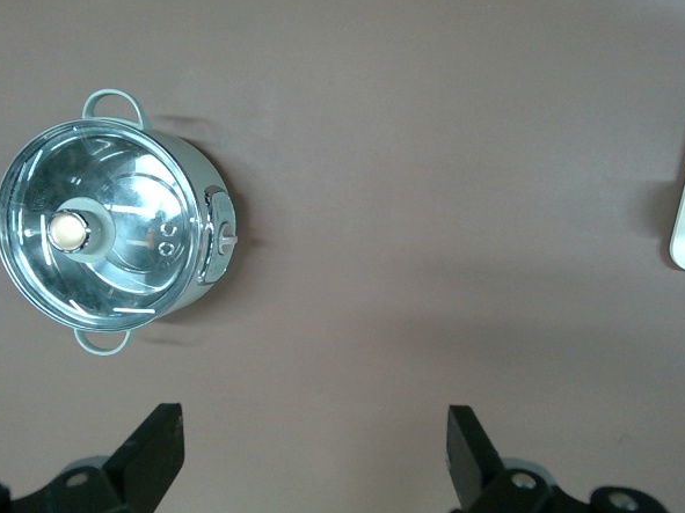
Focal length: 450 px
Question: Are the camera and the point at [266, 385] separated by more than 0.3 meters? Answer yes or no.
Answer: yes

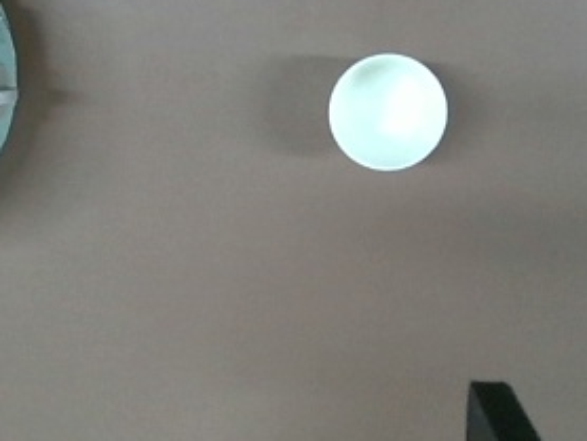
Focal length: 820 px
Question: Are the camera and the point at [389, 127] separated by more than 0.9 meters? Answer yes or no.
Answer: no

